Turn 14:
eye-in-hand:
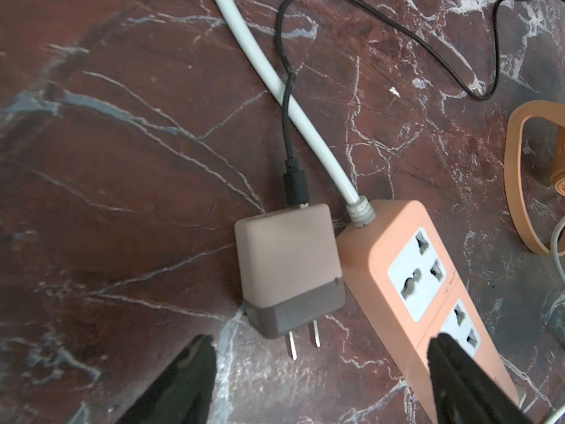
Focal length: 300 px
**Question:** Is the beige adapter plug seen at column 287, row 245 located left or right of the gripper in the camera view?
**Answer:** left

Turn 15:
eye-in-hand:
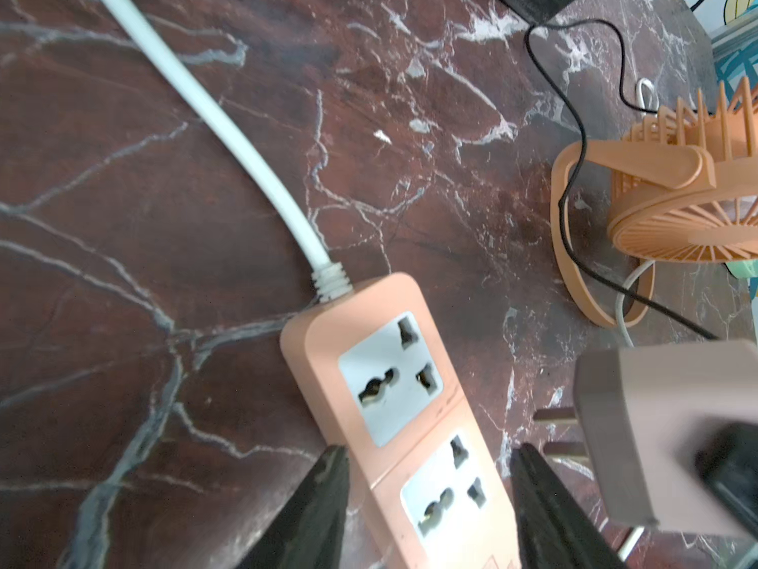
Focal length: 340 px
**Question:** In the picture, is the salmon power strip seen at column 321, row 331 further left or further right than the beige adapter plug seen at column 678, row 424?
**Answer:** left

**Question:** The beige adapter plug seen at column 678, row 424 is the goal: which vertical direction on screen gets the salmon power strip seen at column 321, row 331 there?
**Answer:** down

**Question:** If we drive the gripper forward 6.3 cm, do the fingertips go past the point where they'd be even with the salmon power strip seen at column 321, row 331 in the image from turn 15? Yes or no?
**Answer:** Yes

